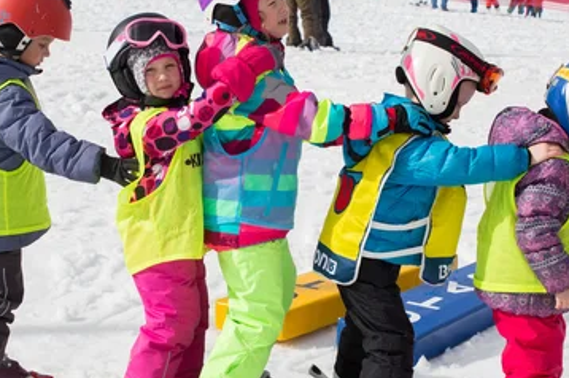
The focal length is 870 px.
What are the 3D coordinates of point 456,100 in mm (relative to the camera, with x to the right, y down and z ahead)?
(601, -307, 3041)

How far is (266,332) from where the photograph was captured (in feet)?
10.1

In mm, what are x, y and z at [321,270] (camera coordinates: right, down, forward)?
(138, 303, 3226)

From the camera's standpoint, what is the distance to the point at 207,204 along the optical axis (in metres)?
3.15

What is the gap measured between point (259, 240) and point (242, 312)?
0.26m

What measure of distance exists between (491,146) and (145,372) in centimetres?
151

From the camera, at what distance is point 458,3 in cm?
2963

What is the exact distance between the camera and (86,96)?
969 centimetres

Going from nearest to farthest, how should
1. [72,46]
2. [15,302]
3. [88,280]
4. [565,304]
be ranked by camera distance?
[565,304] → [15,302] → [88,280] → [72,46]

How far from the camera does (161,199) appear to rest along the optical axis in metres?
3.08

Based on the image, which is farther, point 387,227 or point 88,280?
point 88,280

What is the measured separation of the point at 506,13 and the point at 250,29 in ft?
77.7

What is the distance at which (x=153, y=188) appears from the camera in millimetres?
3082

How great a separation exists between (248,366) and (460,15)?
1911 centimetres

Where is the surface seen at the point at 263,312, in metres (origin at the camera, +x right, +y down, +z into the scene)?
(-0.08, 0.44, 3.09)

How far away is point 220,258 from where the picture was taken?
10.5 ft

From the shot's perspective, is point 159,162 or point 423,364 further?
point 423,364

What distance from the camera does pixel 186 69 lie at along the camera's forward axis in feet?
10.6

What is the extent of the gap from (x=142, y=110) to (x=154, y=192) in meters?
0.31

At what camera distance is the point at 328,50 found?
43.1ft

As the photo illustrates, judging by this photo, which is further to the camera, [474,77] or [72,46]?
[72,46]

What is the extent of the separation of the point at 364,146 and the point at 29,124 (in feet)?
3.91

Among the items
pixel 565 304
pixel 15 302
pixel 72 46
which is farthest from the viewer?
pixel 72 46
